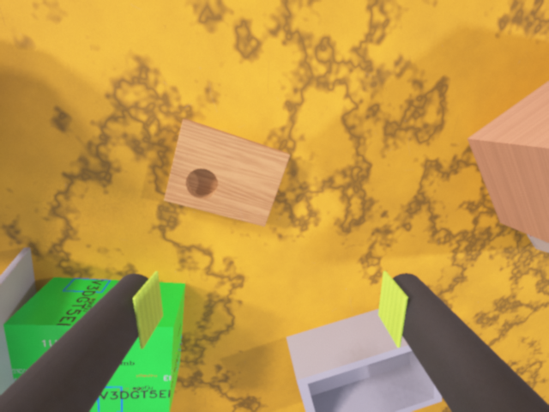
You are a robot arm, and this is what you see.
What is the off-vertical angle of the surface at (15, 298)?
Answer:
15°
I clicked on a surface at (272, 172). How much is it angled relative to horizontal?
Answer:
0°
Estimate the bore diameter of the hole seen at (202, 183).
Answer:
0.9 inches
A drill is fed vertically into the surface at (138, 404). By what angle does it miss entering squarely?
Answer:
0°
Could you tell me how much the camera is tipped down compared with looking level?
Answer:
69°
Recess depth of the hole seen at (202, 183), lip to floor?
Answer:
0.4 inches
